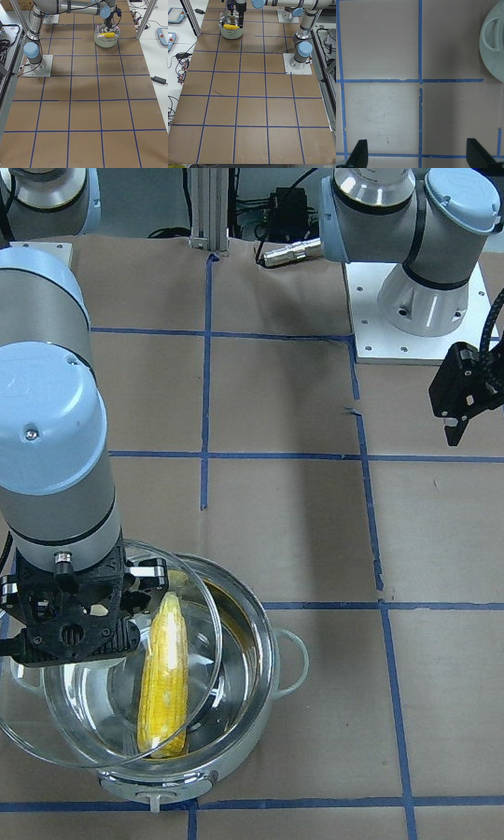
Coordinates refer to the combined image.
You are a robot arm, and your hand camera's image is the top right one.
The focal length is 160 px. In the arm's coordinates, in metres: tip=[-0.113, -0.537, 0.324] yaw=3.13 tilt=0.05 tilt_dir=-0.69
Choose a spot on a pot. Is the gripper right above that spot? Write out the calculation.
Pot: pixel (496, 45)
Spot straight below the gripper: (412, 95)
Error right in the picture: about 0.178 m
Error up in the picture: about 0.122 m
Picture right, in the arm's axes = (cos(yaw), sin(yaw)) = (cos(3.13), sin(3.13)) = (-1.000, 0.012)
Picture up, in the arm's axes = (-sin(yaw), cos(yaw)) = (-0.012, -1.000)
Move = error right * picture right + error up * picture up = 0.178 * (-1.000, 0.012) + 0.122 * (-0.012, -1.000) = (-0.179, -0.120) m
Goal = tip + move = (-0.113, -0.537) + (-0.179, -0.120) = (-0.292, -0.657) m
Length of the move = sqrt((-0.179)^2 + (-0.120)^2) = 0.216 m
Lined up (within 0.02 m)? 0.216 >= 0.02, so no
